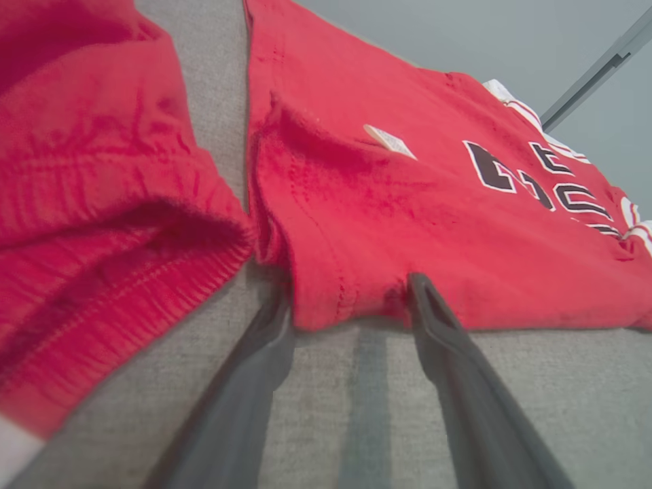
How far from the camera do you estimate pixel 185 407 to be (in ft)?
0.263

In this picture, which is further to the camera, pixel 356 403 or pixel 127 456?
pixel 356 403

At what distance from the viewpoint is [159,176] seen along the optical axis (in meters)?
0.079

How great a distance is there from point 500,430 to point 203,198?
0.258ft

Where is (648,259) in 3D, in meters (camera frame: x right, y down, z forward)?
(0.242, 0.011, 0.220)

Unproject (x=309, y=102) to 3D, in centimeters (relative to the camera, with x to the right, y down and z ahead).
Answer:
(-0.8, -7.1, 17.1)

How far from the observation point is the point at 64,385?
68 mm

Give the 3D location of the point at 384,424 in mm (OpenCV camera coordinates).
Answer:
(18, 54, 96)

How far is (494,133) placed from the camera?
0.875 ft

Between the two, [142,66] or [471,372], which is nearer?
[471,372]

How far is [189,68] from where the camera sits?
0.492 ft

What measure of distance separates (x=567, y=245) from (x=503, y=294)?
0.302ft

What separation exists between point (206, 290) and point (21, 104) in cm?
5.6

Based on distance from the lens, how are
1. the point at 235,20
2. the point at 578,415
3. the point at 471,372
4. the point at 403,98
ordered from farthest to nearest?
the point at 403,98 > the point at 235,20 > the point at 578,415 > the point at 471,372

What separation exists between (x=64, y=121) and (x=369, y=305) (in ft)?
0.302

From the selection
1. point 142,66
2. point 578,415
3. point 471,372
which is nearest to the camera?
point 471,372

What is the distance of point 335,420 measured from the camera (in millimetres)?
92

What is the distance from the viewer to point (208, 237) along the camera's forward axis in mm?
90

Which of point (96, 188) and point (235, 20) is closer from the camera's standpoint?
point (96, 188)

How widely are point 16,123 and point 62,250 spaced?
0.029 meters

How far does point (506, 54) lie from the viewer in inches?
24.57

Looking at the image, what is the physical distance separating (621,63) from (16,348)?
983mm

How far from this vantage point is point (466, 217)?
0.161m
